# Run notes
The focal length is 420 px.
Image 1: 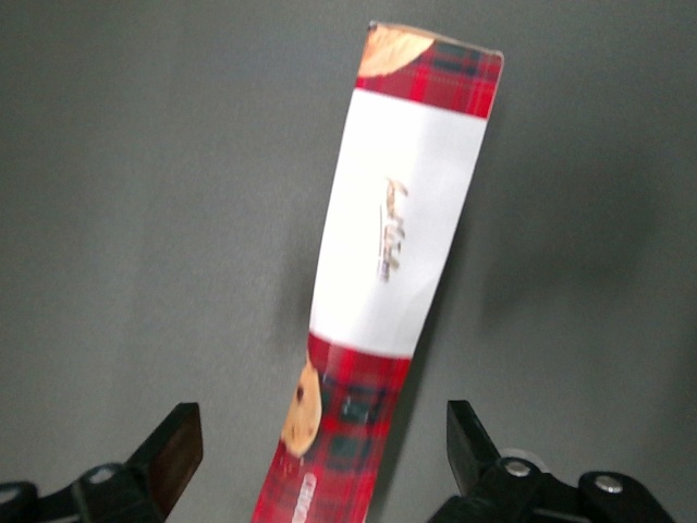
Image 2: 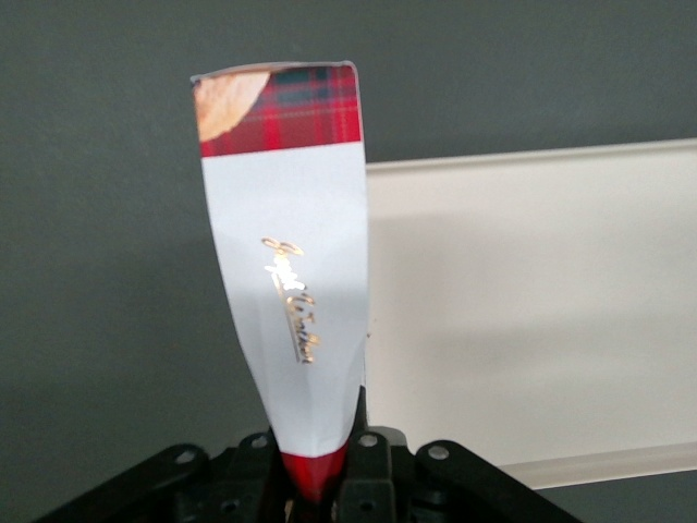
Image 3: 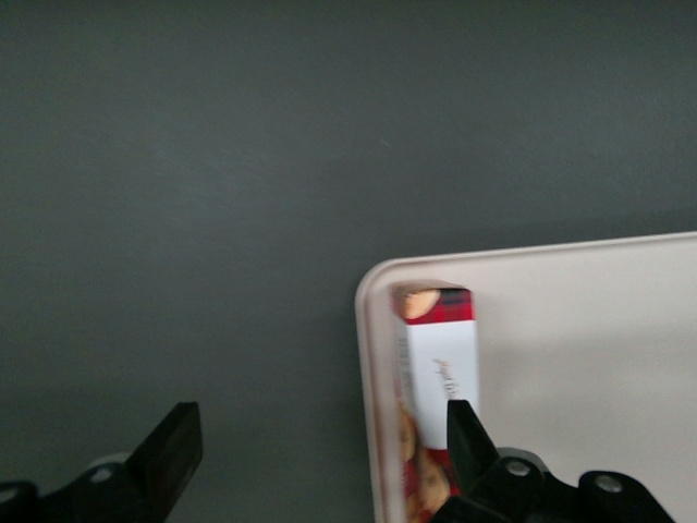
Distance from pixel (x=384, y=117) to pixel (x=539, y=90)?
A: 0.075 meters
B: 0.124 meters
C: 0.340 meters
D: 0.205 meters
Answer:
B
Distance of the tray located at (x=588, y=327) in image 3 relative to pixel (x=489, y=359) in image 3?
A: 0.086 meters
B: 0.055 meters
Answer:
A
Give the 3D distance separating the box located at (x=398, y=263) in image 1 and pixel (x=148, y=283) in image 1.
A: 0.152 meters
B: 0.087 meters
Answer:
A
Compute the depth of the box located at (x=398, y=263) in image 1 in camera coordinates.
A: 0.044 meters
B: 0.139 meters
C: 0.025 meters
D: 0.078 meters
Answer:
B
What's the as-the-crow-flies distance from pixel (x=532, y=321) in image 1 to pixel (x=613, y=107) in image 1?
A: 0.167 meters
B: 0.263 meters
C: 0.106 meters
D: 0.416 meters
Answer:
C
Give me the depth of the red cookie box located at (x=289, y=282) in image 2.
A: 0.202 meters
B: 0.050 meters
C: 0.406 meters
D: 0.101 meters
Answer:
D
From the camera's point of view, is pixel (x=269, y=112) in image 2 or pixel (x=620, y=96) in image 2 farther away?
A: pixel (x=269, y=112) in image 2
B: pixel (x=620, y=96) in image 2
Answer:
B
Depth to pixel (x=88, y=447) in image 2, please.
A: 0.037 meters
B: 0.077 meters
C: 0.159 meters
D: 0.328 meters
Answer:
D
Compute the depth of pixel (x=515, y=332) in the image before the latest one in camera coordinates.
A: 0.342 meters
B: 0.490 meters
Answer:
A
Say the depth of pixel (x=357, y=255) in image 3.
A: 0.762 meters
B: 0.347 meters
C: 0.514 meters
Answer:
B
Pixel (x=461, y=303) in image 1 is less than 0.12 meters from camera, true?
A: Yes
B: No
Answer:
B
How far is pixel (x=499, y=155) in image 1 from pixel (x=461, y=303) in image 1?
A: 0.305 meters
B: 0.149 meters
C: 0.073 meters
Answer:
C
